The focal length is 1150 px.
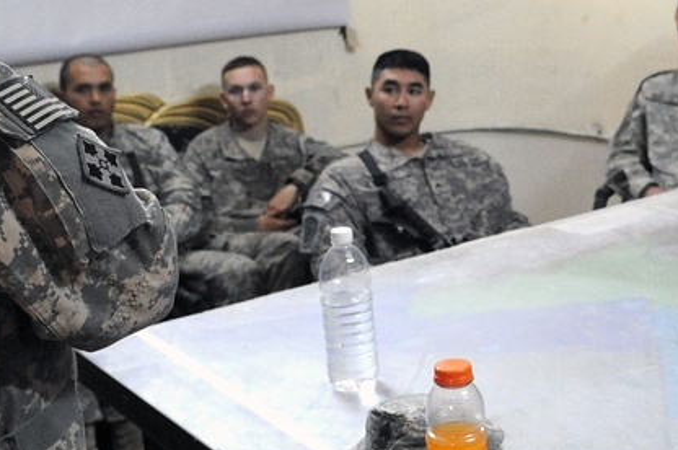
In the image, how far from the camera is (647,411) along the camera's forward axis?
1.39m

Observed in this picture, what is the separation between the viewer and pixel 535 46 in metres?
4.21

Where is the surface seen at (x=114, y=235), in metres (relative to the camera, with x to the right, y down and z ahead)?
(-0.20, 0.01, 1.07)

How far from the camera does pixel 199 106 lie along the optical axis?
3737mm

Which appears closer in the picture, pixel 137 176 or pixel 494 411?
pixel 494 411

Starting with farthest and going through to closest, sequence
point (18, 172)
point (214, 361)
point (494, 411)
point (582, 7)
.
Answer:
point (582, 7) > point (214, 361) > point (494, 411) > point (18, 172)

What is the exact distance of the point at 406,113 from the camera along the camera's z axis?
3.00 m

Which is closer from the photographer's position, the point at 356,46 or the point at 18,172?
the point at 18,172

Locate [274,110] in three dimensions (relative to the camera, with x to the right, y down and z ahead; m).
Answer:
(-0.21, -0.38, 3.82)

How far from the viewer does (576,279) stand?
192cm

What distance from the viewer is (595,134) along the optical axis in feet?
13.5

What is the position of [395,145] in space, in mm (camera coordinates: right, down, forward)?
(152, -212, 3083)

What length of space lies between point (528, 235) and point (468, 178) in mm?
935

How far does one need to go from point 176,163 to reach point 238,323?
5.28ft

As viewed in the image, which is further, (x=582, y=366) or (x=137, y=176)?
(x=137, y=176)

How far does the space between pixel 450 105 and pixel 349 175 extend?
4.63 ft

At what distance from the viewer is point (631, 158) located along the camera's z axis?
11.1 ft

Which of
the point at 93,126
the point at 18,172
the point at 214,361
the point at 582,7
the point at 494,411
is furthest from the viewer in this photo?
the point at 582,7

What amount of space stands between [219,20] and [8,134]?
2.80 meters

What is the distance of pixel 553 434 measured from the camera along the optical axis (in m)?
1.35

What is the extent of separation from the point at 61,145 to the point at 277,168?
2.58 m

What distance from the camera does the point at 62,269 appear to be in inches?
42.1

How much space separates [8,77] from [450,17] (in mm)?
3324
